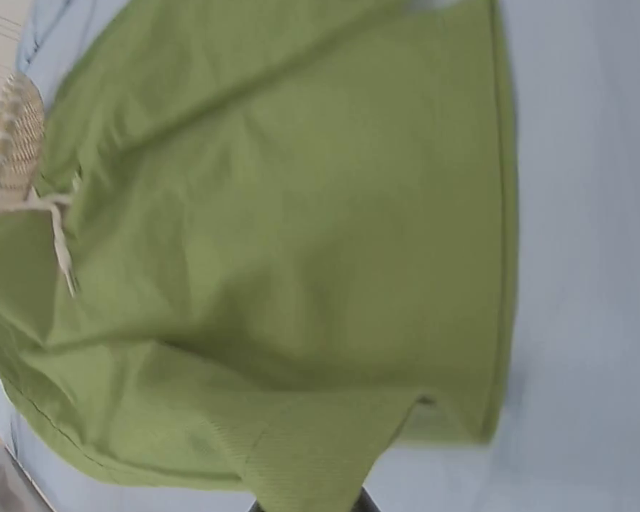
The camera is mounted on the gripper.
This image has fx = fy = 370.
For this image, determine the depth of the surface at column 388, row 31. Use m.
0.15
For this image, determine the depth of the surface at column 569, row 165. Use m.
0.11
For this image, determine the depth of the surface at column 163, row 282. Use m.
0.18
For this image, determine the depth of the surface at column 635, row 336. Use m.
0.09
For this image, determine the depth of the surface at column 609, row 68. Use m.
0.10
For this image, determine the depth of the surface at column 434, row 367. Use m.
0.12
